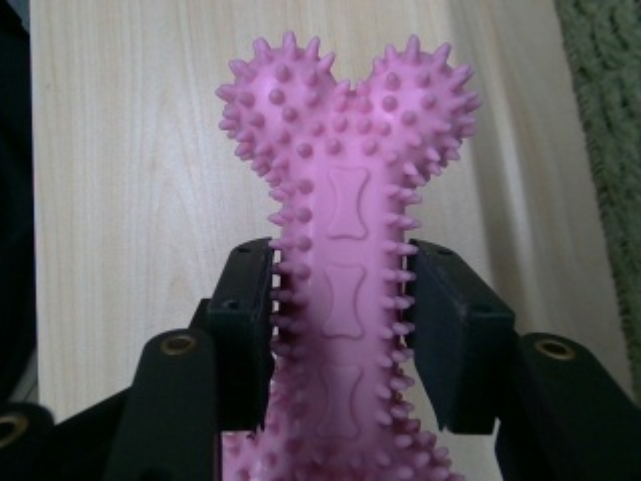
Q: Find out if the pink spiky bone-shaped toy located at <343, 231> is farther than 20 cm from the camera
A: no
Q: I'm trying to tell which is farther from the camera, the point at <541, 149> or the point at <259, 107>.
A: the point at <541, 149>
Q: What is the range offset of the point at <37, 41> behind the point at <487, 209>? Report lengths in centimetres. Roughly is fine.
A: around 3 cm
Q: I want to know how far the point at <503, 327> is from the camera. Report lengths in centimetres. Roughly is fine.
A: around 7 cm
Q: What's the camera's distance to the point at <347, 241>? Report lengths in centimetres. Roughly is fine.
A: around 8 cm
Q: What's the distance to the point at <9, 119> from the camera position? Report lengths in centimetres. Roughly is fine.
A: around 28 cm
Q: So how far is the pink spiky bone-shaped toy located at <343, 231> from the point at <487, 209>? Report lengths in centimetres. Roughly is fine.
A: around 12 cm
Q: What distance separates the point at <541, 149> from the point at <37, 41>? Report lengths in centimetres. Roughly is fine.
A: around 24 cm
